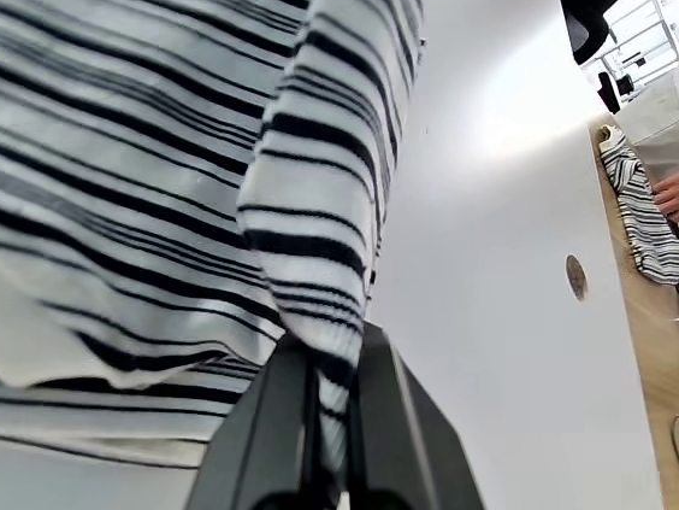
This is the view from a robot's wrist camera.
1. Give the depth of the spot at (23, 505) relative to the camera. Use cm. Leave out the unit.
9
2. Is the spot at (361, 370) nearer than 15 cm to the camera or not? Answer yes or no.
yes
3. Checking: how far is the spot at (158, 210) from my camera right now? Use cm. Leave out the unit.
13
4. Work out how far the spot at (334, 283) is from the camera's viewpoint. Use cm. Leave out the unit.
7
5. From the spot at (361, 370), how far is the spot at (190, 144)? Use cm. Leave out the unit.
11
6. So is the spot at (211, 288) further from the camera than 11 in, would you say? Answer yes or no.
no
